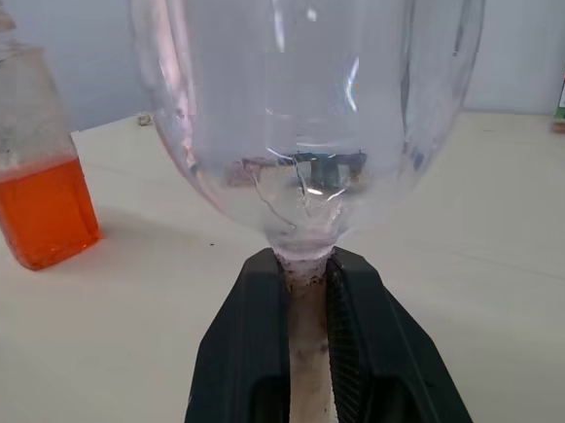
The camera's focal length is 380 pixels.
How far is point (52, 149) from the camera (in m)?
0.253
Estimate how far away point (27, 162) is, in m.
0.244
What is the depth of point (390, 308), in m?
0.069
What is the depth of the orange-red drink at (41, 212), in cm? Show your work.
True span ≈ 6.7 cm
Edge pixels: (28, 168), (57, 261)
Span in pixels = √((57 - 28)² + (261 - 168)²) = 97 px
Depth = focal length × true span / span in pixels = 380 × 6.7 / 97 = 26.2 cm
